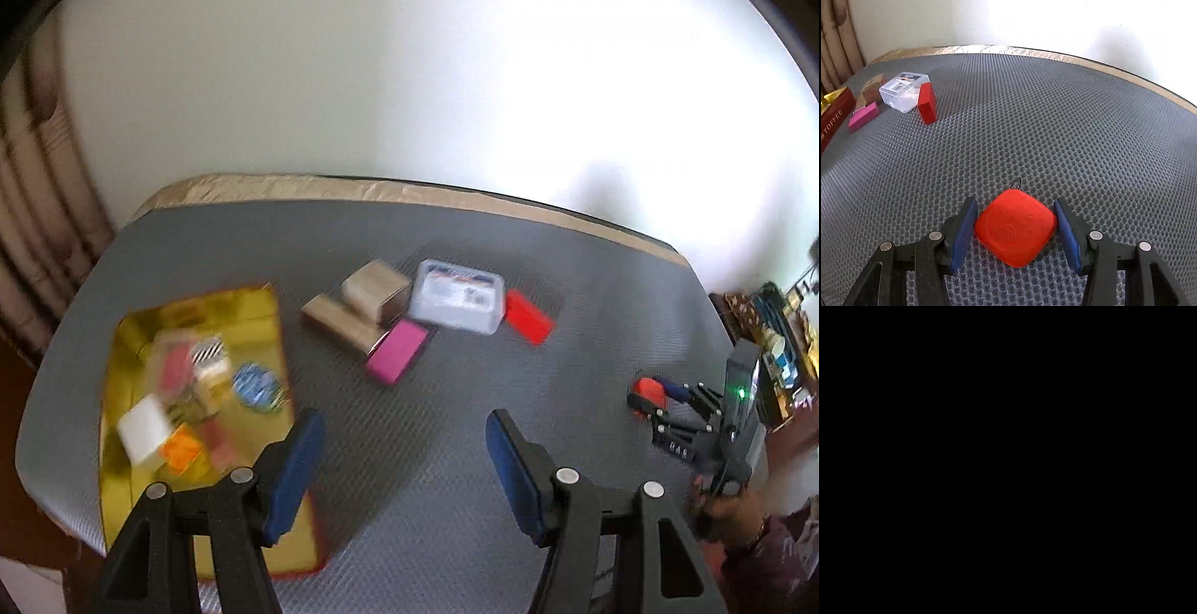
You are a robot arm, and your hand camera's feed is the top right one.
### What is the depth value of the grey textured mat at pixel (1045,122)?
The grey textured mat at pixel (1045,122) sits 202 mm from the camera.

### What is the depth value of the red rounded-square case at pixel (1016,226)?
The red rounded-square case at pixel (1016,226) sits 101 mm from the camera.

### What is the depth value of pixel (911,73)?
Pixel (911,73) sits 238 mm from the camera.

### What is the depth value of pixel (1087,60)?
Pixel (1087,60) sits 355 mm from the camera.

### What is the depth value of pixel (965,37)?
Pixel (965,37) sits 423 mm from the camera.

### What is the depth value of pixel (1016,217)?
Pixel (1016,217) sits 105 mm from the camera.

